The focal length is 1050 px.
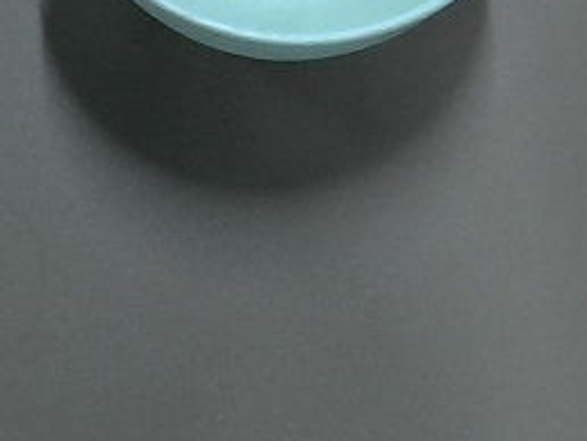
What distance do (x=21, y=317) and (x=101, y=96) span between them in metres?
0.070

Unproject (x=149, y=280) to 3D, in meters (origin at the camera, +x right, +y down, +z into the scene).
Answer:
(-0.042, 0.017, 0.303)

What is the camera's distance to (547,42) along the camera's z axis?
332 mm

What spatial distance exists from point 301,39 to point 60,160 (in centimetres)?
8.8

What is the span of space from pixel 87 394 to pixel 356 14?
0.430 feet

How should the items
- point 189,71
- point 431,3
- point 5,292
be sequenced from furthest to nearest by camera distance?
point 189,71 > point 5,292 > point 431,3

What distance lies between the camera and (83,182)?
30.7cm

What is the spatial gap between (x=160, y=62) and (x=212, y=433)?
0.112 meters

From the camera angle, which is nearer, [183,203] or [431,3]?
[431,3]

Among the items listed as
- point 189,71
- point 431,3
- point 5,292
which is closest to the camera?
point 431,3

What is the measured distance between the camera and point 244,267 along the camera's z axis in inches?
12.09

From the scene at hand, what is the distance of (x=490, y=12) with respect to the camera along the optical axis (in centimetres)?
33.2

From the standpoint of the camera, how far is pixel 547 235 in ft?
1.045

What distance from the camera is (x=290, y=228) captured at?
0.311 m

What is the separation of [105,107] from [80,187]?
0.025m

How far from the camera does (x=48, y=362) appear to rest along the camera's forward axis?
0.968 feet

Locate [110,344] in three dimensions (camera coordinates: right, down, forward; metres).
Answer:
(-0.053, 0.036, 0.298)

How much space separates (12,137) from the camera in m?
0.308

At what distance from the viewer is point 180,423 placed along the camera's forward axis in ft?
0.968

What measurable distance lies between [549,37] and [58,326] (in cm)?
17.1

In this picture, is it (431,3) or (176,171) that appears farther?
(176,171)

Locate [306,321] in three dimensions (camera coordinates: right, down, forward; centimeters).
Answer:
(0.4, 2.9, 30.5)

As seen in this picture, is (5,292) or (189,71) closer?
(5,292)
